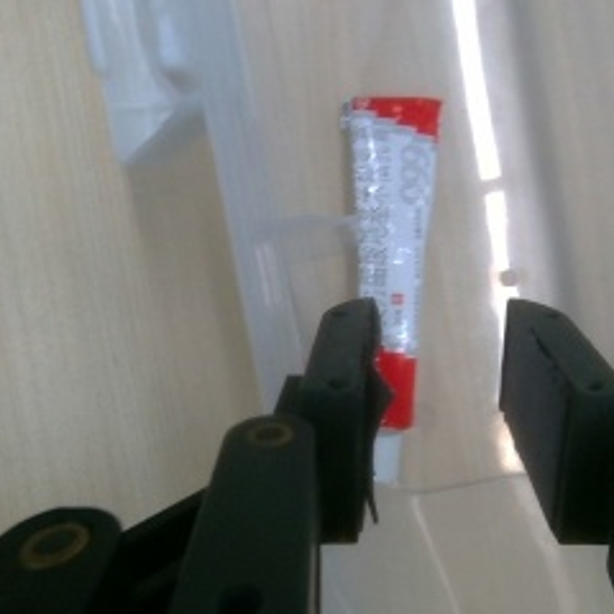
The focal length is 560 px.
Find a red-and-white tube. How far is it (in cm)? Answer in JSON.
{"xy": [390, 121], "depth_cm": 18.5}
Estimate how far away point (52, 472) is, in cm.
19.7
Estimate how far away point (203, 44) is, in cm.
9.9
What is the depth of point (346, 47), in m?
0.20
